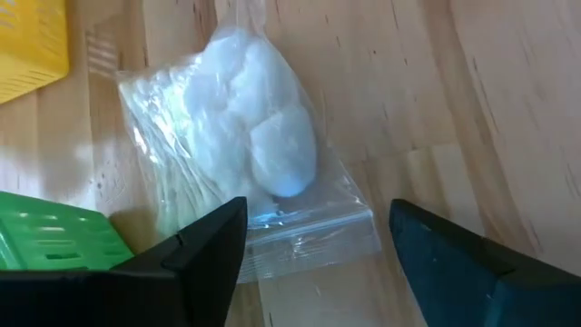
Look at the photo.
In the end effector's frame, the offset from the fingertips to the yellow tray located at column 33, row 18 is 14.7 cm to the left, 7.6 cm up and 7.4 cm forward.
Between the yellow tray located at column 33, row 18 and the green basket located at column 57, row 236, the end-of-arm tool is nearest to the green basket.
